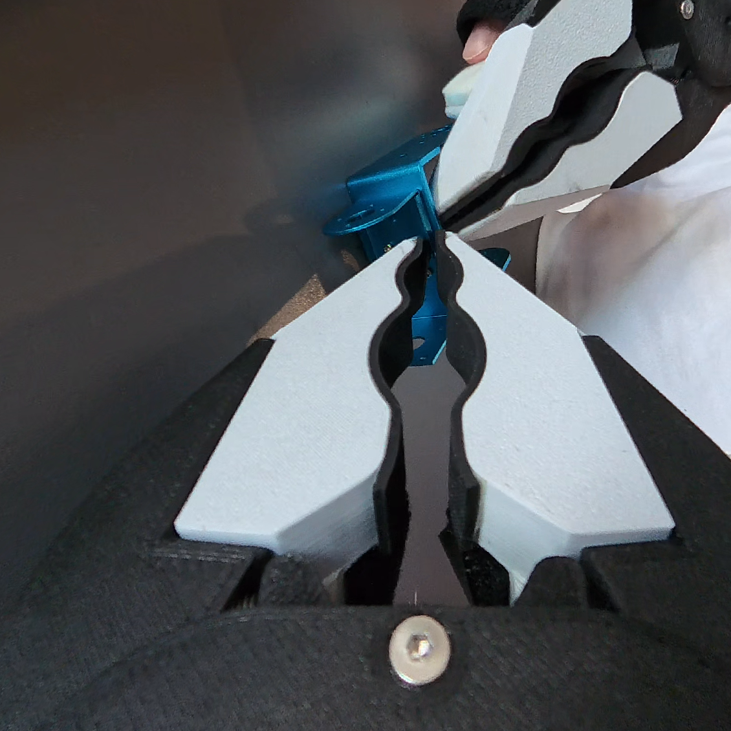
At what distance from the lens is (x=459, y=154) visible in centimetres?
14.5

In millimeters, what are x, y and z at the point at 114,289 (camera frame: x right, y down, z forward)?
(-42, -15, 97)

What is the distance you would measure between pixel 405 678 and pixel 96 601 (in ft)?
0.118

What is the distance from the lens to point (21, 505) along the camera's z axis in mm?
87

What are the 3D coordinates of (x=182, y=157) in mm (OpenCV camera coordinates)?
(-36, -43, 107)

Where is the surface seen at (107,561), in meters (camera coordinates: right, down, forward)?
(-0.029, 0.022, 0.071)

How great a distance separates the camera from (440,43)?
0.214 m

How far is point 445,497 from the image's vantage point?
0.196 meters

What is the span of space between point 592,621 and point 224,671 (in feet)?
0.117

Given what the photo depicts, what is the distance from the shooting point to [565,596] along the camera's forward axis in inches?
2.33

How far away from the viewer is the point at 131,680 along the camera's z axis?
5.7cm

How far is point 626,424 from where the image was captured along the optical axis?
75 millimetres

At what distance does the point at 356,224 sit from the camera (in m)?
0.138

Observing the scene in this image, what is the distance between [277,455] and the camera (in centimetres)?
7.9

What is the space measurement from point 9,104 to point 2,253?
0.91 inches
